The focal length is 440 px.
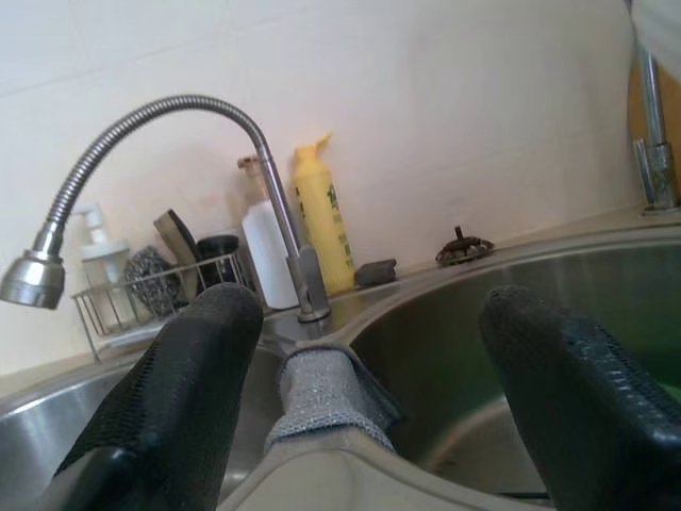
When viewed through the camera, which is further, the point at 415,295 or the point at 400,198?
the point at 400,198

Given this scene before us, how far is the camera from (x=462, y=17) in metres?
0.558

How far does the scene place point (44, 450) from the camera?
17.90 inches

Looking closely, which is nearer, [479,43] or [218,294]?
[218,294]

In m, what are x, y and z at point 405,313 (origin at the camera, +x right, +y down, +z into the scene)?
(0.069, 0.065, 0.473)

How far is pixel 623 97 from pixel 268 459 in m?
0.629

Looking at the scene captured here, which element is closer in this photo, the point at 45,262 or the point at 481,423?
the point at 45,262

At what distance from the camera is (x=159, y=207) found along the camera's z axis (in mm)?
572

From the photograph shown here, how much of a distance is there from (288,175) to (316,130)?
2.71 inches

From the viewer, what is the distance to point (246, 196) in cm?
56.8

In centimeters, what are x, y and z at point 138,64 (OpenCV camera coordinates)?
(-26.2, -24.4, 55.3)

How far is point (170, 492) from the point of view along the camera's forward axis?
6.1 cm

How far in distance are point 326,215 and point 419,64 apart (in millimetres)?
235

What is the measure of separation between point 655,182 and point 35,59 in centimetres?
78.0

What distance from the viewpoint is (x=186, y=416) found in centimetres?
6.3

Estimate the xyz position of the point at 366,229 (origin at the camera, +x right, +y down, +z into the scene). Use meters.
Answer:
(0.032, -0.034, 0.587)

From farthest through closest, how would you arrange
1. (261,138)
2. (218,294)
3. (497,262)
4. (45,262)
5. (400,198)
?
(400,198), (497,262), (261,138), (45,262), (218,294)

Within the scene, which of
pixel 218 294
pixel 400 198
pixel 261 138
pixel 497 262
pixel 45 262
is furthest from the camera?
pixel 400 198

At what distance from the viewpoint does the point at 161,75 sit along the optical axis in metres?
0.555

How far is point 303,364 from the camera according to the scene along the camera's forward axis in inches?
14.07

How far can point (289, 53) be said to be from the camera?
1.823ft

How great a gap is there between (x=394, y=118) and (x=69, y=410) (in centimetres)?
51.8

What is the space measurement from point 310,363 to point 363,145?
323 millimetres
